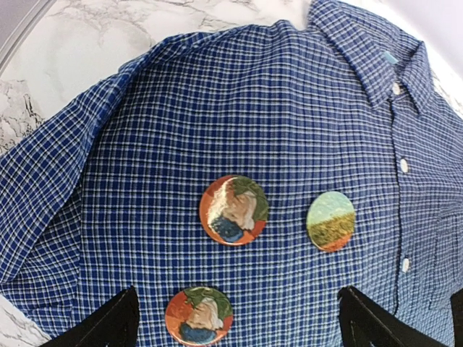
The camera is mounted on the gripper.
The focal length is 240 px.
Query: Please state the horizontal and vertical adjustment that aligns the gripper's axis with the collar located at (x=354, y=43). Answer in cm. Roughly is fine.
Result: right 10 centimetres, up 12 centimetres
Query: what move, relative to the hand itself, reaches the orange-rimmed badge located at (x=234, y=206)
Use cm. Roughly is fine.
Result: left 0 centimetres, up 1 centimetre, forward 7 centimetres
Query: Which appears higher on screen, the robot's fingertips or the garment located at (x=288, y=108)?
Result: the garment located at (x=288, y=108)
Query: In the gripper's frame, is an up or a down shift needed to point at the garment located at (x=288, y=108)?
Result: up
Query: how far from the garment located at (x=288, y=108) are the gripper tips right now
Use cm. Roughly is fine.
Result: 13 centimetres
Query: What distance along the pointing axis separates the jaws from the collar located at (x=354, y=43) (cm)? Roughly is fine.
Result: 15 centimetres
